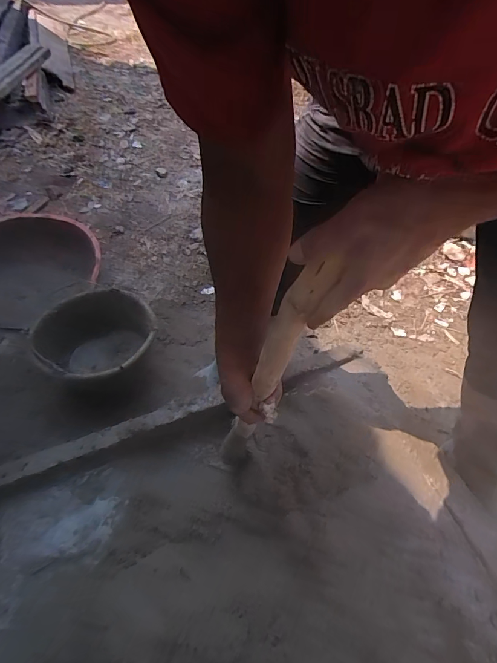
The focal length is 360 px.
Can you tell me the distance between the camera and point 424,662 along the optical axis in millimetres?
629

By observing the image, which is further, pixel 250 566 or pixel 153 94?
pixel 153 94

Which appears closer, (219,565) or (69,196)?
(219,565)

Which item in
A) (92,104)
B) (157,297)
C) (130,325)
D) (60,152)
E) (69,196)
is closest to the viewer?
(130,325)

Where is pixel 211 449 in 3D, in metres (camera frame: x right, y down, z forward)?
(-0.090, 0.290, 0.896)

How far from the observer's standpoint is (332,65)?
19.1 centimetres

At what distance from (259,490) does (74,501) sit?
39.4cm

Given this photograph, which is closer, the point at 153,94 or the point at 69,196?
the point at 69,196

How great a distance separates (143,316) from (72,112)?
68.55 inches

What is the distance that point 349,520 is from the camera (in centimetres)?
74.5

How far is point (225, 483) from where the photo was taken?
83.9cm

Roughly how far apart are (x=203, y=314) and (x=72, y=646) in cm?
86.3

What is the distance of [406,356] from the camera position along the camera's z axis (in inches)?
44.82

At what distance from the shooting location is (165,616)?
673mm

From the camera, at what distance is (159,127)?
6.600 feet

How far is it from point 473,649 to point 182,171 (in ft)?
6.13

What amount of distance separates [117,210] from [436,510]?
4.970ft

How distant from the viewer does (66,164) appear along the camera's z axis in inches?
69.18

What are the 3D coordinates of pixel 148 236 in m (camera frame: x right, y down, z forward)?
(-0.398, -0.379, 1.447)

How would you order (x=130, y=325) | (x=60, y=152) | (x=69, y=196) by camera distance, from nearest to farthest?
(x=130, y=325) → (x=69, y=196) → (x=60, y=152)

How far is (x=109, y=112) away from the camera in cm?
211.7

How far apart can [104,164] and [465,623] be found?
2.06 meters

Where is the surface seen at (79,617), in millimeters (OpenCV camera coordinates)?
(-306, 517, 657)
